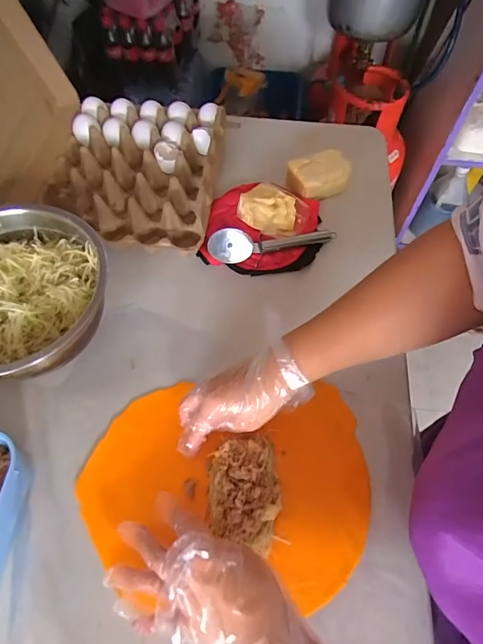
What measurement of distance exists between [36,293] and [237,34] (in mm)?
1461

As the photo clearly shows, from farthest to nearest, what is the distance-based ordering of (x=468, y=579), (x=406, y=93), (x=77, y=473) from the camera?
(x=406, y=93)
(x=77, y=473)
(x=468, y=579)

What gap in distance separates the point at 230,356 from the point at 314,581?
25.6cm

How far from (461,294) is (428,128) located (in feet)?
3.53

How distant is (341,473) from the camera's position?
0.42 meters

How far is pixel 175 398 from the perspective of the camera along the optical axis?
1.529 ft

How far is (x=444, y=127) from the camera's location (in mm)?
1195

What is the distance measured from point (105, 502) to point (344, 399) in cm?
28.2

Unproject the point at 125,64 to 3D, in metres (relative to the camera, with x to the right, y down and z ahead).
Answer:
(-0.350, -0.775, 1.198)

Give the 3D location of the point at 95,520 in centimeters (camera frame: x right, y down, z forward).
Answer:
(-14.7, 20.0, 40.0)

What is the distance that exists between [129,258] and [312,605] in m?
0.44

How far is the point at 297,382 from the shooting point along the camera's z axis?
1.207 feet

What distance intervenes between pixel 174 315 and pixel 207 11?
1.39 metres

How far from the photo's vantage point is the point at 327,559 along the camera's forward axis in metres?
0.38

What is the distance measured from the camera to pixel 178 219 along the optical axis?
1.816ft

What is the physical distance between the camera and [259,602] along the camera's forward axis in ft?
0.97

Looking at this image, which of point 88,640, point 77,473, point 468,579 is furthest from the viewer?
point 77,473

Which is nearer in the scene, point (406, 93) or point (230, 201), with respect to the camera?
point (230, 201)

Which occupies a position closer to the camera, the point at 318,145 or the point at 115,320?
the point at 115,320

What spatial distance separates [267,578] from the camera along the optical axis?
31.0 centimetres

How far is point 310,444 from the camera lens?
17.27 inches

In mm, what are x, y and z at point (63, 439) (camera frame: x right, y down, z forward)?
(-196, 129, 437)
